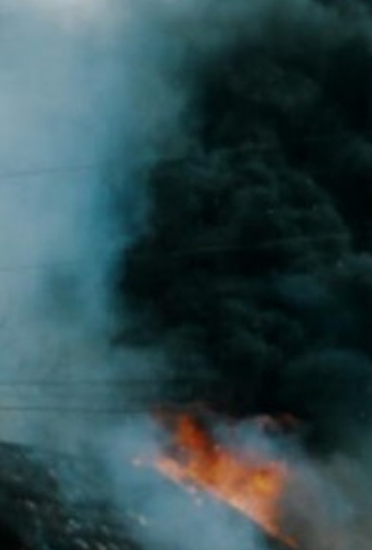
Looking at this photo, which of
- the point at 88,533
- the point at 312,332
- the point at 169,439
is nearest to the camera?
the point at 88,533

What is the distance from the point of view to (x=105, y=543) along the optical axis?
24514mm

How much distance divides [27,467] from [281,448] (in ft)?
29.9

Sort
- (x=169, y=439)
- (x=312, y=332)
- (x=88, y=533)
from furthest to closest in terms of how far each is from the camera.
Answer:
(x=312, y=332), (x=169, y=439), (x=88, y=533)

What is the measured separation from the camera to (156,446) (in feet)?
99.9

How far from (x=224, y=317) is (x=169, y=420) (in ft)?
15.1

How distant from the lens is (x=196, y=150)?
42.9 m

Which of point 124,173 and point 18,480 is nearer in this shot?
point 18,480

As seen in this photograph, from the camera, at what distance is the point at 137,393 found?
1320 inches

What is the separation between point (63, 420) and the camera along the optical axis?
3193 centimetres

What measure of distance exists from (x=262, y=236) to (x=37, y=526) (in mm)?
16533

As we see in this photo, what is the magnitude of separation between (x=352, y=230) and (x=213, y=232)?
5190mm

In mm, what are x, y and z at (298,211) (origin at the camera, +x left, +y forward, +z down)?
(-3170, 39831, -1777)

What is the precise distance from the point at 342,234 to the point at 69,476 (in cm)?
1517

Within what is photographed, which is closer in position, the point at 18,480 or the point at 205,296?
the point at 18,480

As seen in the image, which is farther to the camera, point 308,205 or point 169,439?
point 308,205

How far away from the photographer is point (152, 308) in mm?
36985

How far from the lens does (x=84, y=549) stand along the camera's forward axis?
77.7 feet

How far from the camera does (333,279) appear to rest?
38.6 meters

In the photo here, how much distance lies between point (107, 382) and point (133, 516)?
308 inches

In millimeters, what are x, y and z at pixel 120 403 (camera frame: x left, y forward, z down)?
(1536, 32987, 2994)

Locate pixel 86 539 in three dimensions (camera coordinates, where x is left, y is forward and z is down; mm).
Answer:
(1727, 24159, 4565)

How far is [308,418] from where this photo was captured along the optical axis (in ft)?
115
